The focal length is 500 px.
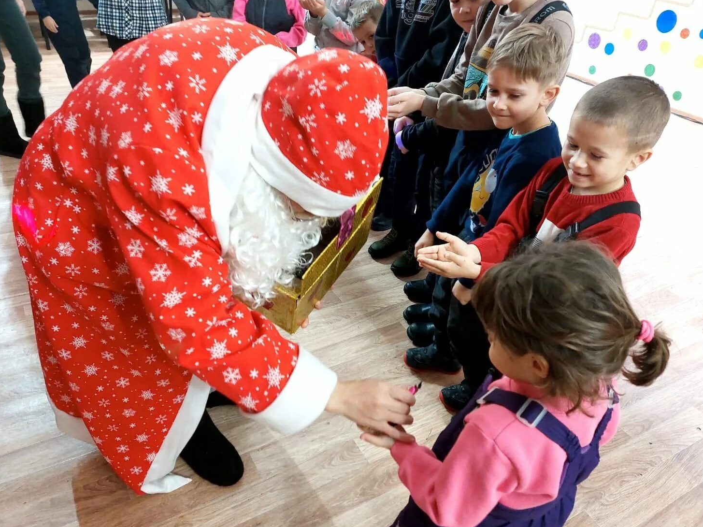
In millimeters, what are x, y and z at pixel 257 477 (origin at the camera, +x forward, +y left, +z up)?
(1286, 244, -552)

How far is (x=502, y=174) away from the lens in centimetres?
125

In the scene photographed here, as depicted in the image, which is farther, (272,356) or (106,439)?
(106,439)

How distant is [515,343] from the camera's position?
683 millimetres

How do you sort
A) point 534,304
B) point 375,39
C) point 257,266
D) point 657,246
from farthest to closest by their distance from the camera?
point 657,246
point 375,39
point 257,266
point 534,304

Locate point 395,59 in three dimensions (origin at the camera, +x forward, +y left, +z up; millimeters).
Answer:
(1975, -171, 791)

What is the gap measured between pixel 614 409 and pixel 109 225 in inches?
33.6

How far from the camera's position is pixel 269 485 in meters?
1.27

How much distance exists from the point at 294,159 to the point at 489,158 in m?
0.83

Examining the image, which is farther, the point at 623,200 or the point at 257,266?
the point at 623,200

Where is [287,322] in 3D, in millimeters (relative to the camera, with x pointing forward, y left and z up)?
(1189, 152, -140)

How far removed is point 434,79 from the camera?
185 centimetres

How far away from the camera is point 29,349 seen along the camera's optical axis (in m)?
1.53

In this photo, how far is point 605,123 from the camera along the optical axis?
1.00 metres

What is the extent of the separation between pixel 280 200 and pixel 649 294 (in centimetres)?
192

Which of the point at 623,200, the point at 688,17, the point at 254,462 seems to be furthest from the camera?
the point at 688,17

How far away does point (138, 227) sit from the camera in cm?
65

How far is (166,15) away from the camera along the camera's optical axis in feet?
10.3

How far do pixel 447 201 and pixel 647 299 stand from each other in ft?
3.80

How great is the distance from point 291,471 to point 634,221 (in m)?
1.00

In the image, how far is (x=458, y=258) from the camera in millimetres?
1058

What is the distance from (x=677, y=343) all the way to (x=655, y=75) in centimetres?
305

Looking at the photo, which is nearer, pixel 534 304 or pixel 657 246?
pixel 534 304
